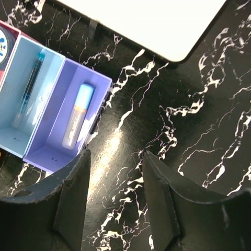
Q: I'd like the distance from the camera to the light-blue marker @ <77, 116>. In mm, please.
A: 353 mm
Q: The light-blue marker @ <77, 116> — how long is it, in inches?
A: 4.7 in
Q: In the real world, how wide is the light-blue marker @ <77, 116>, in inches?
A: 0.9 in
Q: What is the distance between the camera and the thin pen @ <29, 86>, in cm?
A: 36.3 cm
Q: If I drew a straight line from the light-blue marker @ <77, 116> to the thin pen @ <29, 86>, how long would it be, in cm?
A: 10.3 cm
